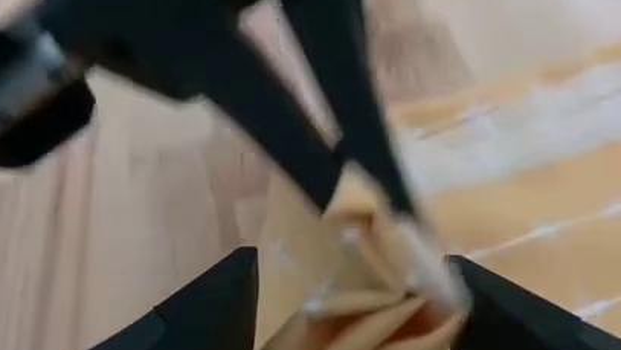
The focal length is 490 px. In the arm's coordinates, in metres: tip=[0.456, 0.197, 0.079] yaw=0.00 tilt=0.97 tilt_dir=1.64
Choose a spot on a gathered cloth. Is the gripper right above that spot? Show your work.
Gathered cloth: pixel (373, 292)
Where the gripper would land: (349, 269)
Offset right in the image ≈ 0.004 m
Offset up in the image ≈ -0.011 m
Image right, in the arm's axes = (cos(yaw), sin(yaw)) = (cos(0.00), sin(0.00)) = (1.000, 0.000)
Image up, in the arm's axes = (-sin(yaw), cos(yaw)) = (0.000, 1.000)
Move = offset right · image right + offset up · image up = 0.004 · (1.000, 0.000) + (-0.011) · (0.000, 1.000) = (0.004, -0.011) m
Goal = tip + move = (0.456, 0.197) + (0.004, -0.011) = (0.460, 0.186) m
Length of the move = √(0.004² + (-0.011)²) = 0.012 m
Lined up (within 0.02 m)? 0.012 < 0.02, so yes
